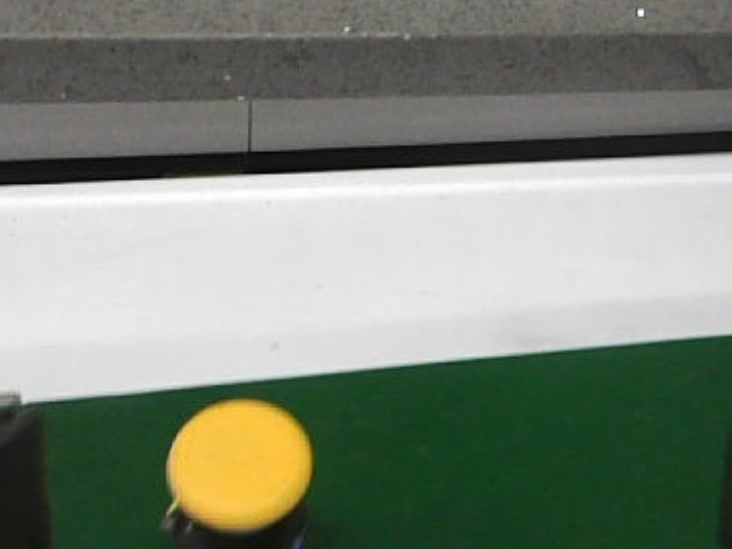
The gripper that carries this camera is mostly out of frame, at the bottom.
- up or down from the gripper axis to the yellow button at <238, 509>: down
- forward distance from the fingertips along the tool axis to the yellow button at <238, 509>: 0.12 m
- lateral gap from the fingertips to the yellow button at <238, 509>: 0.04 m left
